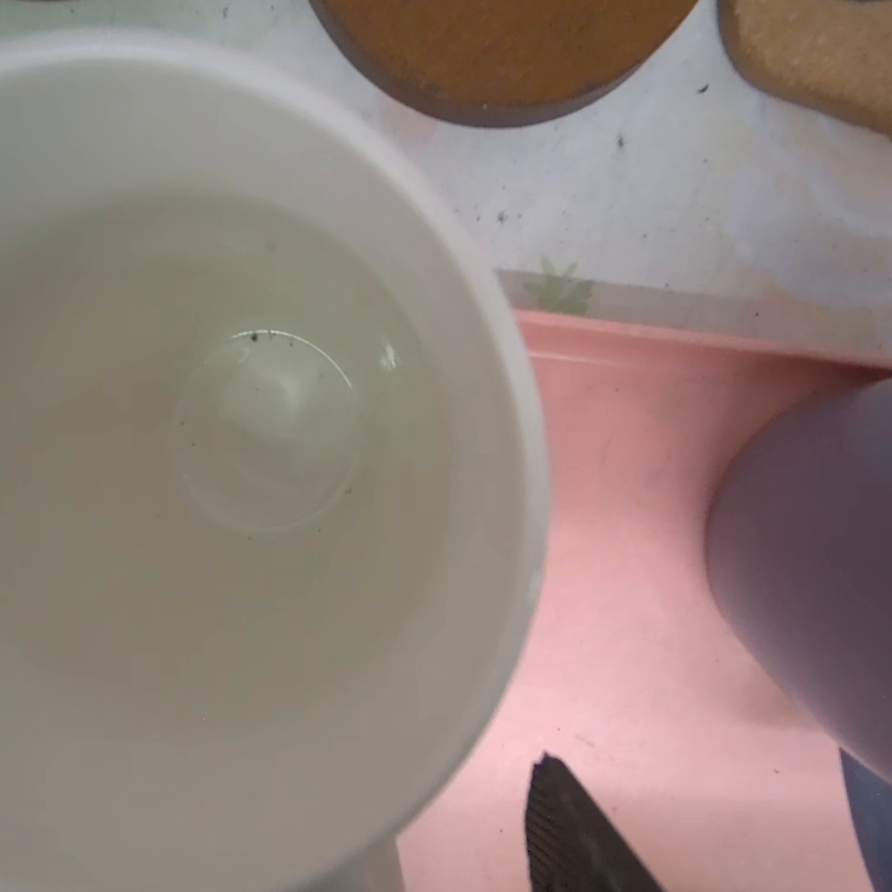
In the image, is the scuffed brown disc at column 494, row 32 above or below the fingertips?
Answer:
Above.
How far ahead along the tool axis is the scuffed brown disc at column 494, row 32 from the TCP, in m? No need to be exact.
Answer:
0.11 metres forward.
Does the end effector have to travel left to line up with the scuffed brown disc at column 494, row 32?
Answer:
no
